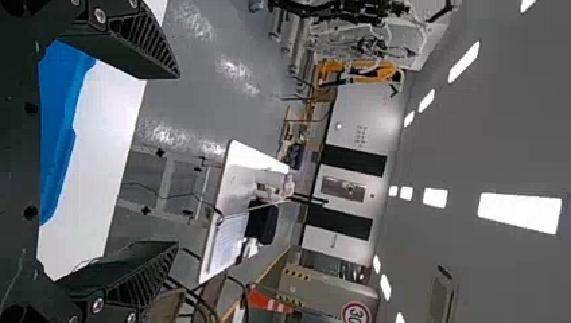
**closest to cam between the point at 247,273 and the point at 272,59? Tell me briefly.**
The point at 272,59 is nearer.

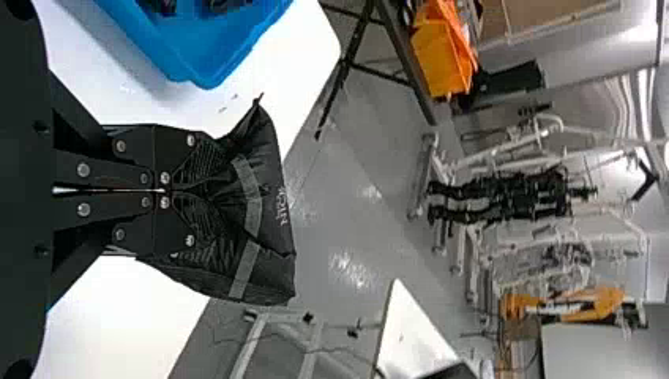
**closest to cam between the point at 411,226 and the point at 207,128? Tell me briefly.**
The point at 207,128 is nearer.

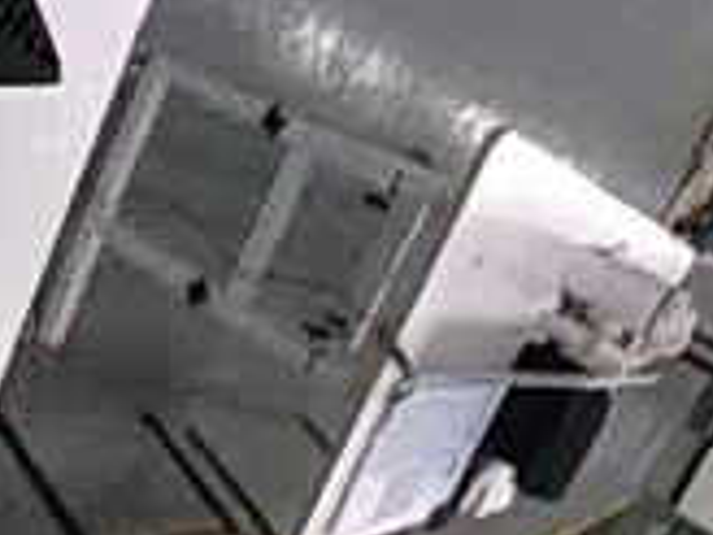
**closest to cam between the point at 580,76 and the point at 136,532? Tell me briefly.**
The point at 136,532 is nearer.

